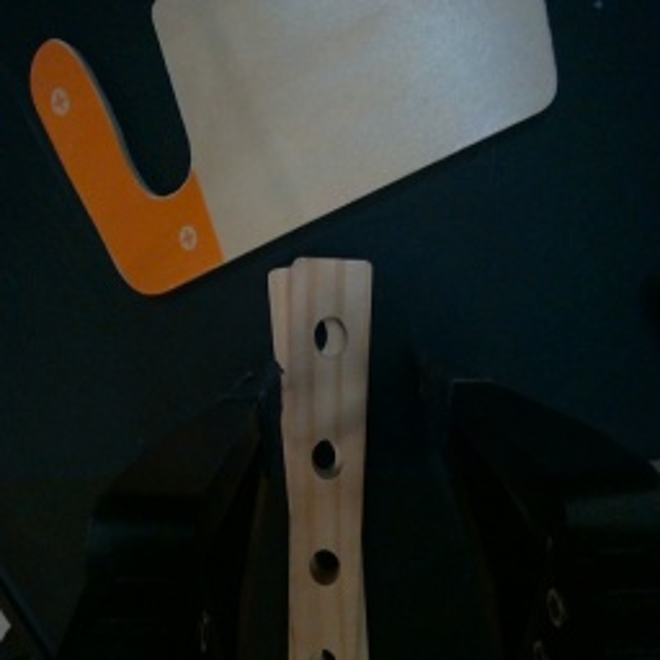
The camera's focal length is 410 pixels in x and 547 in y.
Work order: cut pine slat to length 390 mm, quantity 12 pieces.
Query: How far away does the orange handle @ (x=117, y=168) sit from the point where this was shot? Report lengths in millimetres. A rough figure will do.
Result: 147
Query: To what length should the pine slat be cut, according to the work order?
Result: 390 mm
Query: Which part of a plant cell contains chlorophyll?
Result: The chloroplasts
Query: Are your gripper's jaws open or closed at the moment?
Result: Open
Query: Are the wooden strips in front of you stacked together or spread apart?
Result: Stacked together
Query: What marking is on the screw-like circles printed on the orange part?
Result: A cross
Query: please estimate depth for point (x=354, y=308)
Report lengths in millimetres. A rough figure will do.
Result: 139
